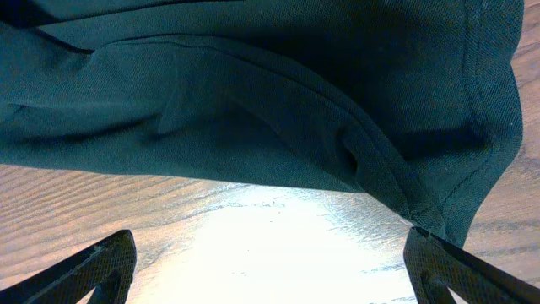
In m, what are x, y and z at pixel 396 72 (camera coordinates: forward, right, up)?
(0.148, 0.071, 0.043)

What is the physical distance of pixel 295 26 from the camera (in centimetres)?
15.4

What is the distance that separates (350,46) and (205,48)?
8.3 centimetres

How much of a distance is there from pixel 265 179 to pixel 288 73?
63mm

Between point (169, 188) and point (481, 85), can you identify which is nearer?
point (481, 85)

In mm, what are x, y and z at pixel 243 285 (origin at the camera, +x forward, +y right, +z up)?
(176, -16, -86)

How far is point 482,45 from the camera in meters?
0.14

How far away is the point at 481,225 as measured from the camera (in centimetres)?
15.0

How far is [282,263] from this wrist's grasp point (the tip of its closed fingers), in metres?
0.08

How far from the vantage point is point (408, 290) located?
0.521 ft

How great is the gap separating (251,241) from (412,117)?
0.392 feet

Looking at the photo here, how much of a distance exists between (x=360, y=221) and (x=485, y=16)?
0.408 feet

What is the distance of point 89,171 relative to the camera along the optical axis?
0.591 ft

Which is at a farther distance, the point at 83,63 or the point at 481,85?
the point at 83,63

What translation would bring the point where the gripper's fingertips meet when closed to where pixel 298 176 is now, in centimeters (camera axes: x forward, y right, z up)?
(6.4, 1.8, 2.0)

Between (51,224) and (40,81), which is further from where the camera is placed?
(51,224)

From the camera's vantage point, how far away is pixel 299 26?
0.503 feet

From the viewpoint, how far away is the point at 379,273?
0.16m

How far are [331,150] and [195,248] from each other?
0.355ft

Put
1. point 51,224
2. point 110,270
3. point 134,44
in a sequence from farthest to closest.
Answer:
point 51,224, point 134,44, point 110,270

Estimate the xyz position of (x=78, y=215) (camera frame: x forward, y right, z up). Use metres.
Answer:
(0.193, -0.134, -0.046)

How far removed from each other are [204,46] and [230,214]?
104mm

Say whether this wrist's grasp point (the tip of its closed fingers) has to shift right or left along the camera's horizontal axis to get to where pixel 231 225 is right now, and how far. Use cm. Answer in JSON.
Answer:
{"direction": "left", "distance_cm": 2.3}

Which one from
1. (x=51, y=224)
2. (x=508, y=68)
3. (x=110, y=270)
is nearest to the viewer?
(x=110, y=270)

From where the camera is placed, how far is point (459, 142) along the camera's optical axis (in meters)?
0.14

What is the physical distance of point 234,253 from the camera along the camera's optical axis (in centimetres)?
17.5

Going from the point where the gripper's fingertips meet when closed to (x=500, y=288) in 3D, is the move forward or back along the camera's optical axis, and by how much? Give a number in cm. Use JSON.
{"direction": "back", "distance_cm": 3.5}
